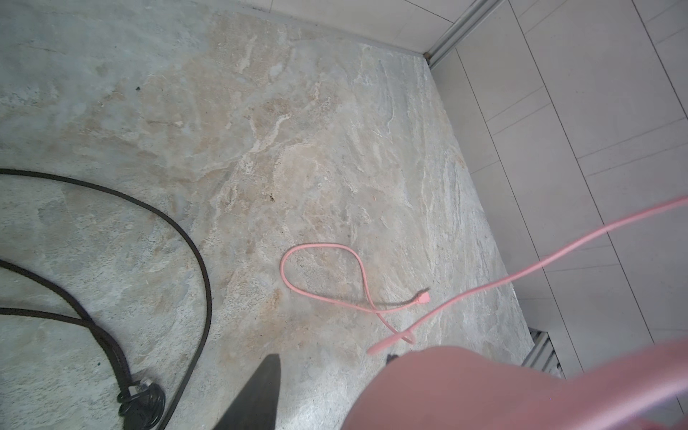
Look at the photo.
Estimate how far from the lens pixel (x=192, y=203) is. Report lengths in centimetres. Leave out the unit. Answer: 26.5
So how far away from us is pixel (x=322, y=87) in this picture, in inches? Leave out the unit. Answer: 16.1
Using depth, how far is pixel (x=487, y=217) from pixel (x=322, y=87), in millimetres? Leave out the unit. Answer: 541
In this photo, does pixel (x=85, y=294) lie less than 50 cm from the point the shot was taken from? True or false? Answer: True.
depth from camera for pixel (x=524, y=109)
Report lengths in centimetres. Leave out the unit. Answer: 54.5
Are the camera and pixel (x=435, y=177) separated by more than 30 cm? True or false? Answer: True.
